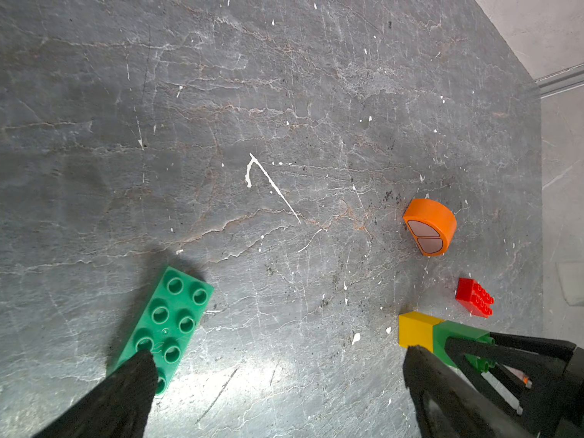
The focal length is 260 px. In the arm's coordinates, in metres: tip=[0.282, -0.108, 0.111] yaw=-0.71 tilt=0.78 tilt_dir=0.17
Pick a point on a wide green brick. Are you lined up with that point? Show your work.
Wide green brick: at (167, 326)
Where the gripper would land if it went straight down: (205, 311)
Error right in the picture ~ -0.027 m
Error up in the picture ~ -0.002 m
Picture right, in the arm's axes = (cos(yaw), sin(yaw)) = (cos(-0.71), sin(-0.71)) = (0.758, -0.652)
Picture up, in the arm's axes = (-sin(yaw), cos(yaw)) = (0.652, 0.758)
Move = error right * picture right + error up * picture up = -0.027 * (0.758, -0.652) + (-0.002) * (0.652, 0.758) = (-0.022, 0.016) m
Target = tip + move = (0.282, -0.108) + (-0.022, 0.016) = (0.260, -0.092) m
Distance to move = sqrt((-0.022)**2 + 0.016**2) = 0.027 m
Lined up (within 0.02 m)? 0.027 >= 0.02, so no
